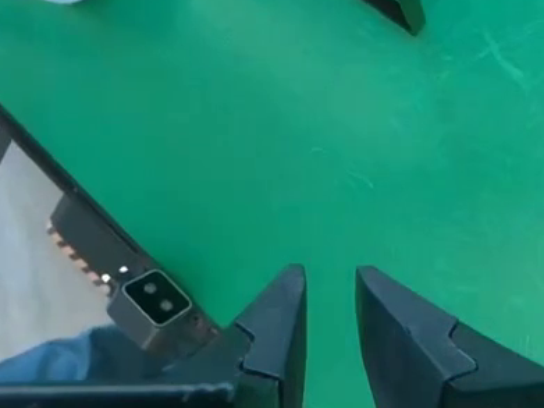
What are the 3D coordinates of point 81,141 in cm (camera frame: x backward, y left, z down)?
(-39.7, 16.2, -5.3)

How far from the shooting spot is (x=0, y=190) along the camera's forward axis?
1.611m

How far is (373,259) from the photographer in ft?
1.007

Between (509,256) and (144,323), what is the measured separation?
24.9 cm

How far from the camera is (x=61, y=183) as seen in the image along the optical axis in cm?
41.1

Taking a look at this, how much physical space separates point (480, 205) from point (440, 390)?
241 millimetres

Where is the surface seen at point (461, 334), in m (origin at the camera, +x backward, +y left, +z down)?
(-0.069, -0.030, 0.021)

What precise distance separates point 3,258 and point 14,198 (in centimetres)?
23.2

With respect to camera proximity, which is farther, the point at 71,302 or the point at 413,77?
the point at 71,302

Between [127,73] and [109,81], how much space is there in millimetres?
19

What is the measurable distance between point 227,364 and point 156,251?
330 mm

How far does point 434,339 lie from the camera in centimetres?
6.8

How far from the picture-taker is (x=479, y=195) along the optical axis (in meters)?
0.274

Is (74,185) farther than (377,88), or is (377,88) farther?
(74,185)

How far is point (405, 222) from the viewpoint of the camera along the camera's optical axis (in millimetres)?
295

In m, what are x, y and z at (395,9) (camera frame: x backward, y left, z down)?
(-0.276, -0.077, -0.121)

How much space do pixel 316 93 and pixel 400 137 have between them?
64 millimetres

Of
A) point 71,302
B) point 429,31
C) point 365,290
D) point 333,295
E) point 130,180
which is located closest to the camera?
point 365,290

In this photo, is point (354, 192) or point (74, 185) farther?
point (74, 185)

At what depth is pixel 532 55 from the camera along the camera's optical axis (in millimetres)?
252

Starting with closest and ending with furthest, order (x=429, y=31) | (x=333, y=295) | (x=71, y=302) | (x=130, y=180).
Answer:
(x=429, y=31)
(x=333, y=295)
(x=130, y=180)
(x=71, y=302)

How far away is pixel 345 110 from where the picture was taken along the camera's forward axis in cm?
30.1

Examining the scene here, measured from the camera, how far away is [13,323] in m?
1.676
